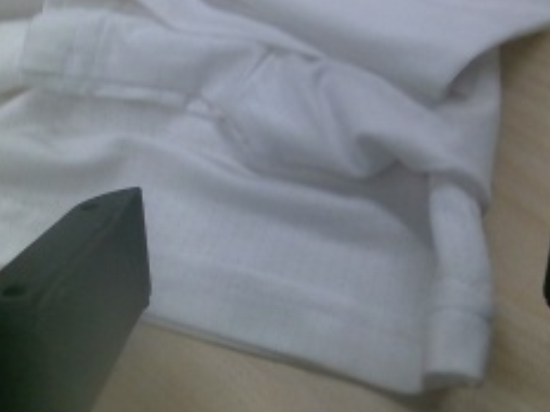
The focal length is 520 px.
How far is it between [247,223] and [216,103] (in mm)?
36

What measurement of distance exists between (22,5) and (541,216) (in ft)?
0.525

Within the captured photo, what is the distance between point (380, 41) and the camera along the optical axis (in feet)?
0.451

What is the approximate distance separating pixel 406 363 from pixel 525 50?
4.23 inches

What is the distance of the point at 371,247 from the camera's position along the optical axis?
12.6 cm

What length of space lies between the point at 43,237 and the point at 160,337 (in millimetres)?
49

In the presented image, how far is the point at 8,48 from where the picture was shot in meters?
0.148

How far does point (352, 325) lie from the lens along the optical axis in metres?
0.118

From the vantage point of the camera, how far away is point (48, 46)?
146mm

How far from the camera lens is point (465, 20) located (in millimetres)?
142

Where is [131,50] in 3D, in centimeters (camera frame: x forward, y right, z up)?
(14.7, -4.1, 4.4)

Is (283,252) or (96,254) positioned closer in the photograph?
(96,254)

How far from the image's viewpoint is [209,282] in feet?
0.407

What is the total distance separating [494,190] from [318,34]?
0.064 metres

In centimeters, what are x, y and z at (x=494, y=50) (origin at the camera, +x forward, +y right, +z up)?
(14.5, 6.4, 4.5)

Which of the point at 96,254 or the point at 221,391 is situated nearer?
the point at 96,254

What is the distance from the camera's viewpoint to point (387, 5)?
0.473ft

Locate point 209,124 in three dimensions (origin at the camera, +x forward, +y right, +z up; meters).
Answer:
(0.142, -0.018, 0.022)

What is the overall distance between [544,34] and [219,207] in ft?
0.393

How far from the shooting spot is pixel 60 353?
0.068 metres

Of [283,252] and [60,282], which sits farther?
[283,252]
